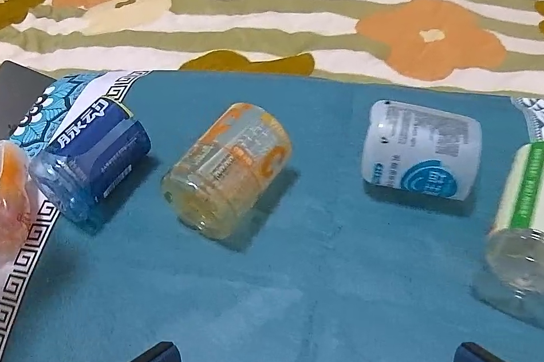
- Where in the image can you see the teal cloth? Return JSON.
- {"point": [308, 266]}
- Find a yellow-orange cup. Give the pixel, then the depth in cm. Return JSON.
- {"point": [228, 168], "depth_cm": 25.7}
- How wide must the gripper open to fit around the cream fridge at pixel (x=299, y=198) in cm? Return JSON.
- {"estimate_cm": null}
